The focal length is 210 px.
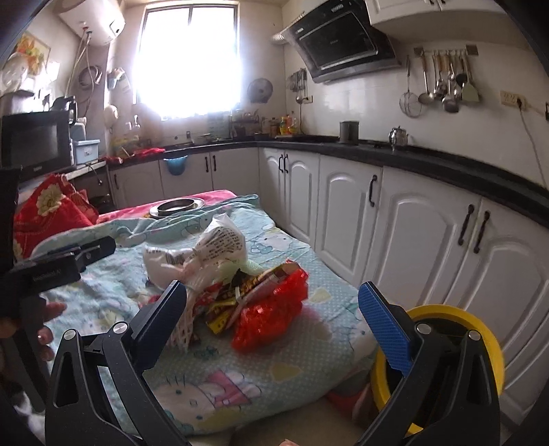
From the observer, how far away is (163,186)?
1471mm

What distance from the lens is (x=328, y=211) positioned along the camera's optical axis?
3.452 ft

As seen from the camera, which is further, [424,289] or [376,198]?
[376,198]

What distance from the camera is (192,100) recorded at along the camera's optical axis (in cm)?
178.9

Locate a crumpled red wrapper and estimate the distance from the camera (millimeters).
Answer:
(271, 309), 219 millimeters

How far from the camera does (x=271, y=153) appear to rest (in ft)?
4.98

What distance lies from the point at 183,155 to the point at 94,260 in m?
1.54

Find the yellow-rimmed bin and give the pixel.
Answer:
(457,319)

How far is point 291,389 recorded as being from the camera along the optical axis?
172mm

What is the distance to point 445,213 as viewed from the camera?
481mm

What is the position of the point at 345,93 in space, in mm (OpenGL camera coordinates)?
(569, 1039, -1356)

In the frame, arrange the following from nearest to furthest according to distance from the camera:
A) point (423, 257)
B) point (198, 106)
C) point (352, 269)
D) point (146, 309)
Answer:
point (146, 309) < point (423, 257) < point (352, 269) < point (198, 106)

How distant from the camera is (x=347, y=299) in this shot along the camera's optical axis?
291mm

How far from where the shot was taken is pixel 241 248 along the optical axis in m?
0.30

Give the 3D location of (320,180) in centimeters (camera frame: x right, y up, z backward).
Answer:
(24.8, 23.4, -106.1)

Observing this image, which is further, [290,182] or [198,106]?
[198,106]

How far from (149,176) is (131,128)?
0.50 meters

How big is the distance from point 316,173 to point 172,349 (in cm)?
103.4

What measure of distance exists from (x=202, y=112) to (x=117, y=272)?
203.5 cm
